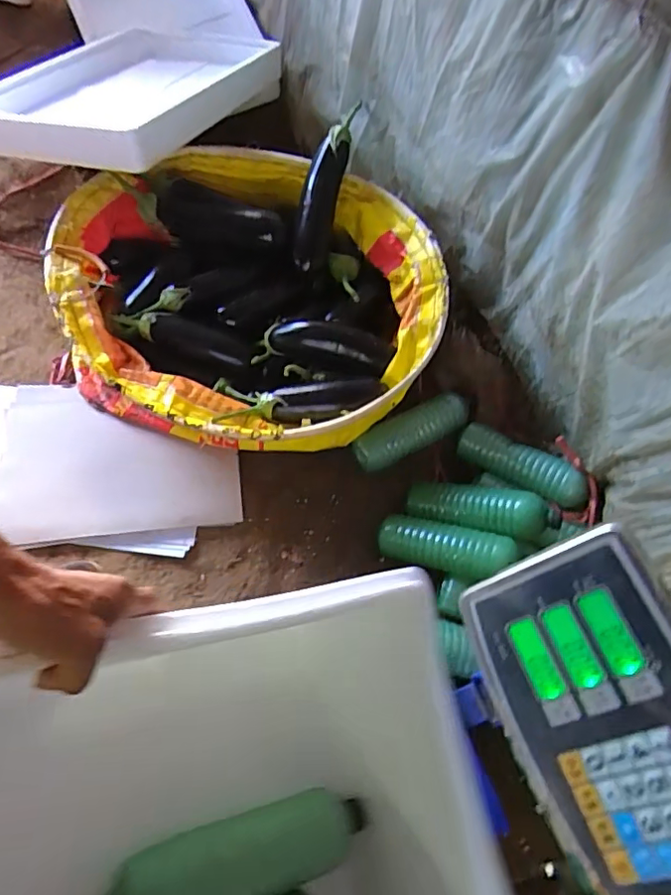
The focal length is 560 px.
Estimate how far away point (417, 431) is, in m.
0.975
